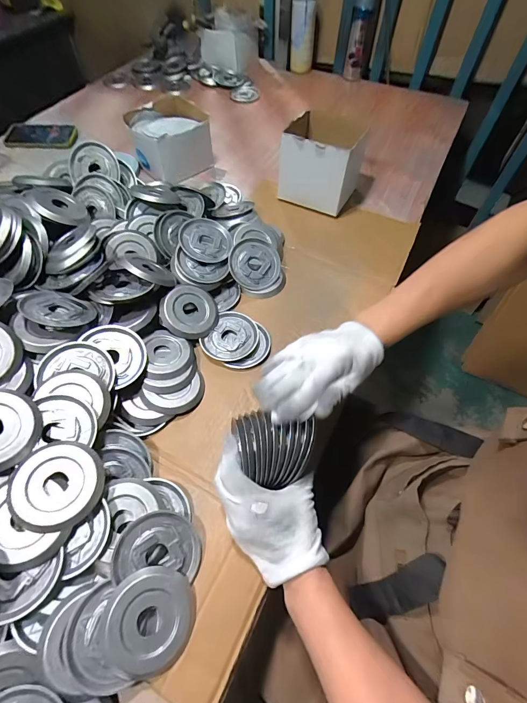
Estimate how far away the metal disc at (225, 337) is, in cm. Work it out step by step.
Endpoints: (248, 317), (215, 360)
Actual size ≈ 8.1 cm
Size in the image = sqrt((248 - 215)^2 + (360 - 317)^2) = 54 px
Focal length ≈ 340 px
Distance from the camera = focal length * actual size / size in the image = 340 * 8.1 / 54 = 51.0 cm
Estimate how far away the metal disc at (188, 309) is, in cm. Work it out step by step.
Endpoints: (159, 312), (218, 312)
Actual size ≈ 8.7 cm
Size in the image = 218 - 159 = 59 px
Distance from the camera = focal length * actual size / size in the image = 340 * 8.7 / 59 = 50.1 cm
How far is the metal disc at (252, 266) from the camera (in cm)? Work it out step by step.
Endpoints: (254, 239), (254, 293)
Actual size ≈ 8.9 cm
Size in the image = 293 - 239 = 54 px
Distance from the camera = focal length * actual size / size in the image = 340 * 8.9 / 54 = 56.0 cm
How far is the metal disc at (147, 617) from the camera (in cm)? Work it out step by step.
Endpoints: (149, 567), (149, 680)
Actual size ≈ 10.7 cm
Size in the image = 680 - 567 = 113 px
Distance from the camera = focal length * actual size / size in the image = 340 * 10.7 / 113 = 32.2 cm
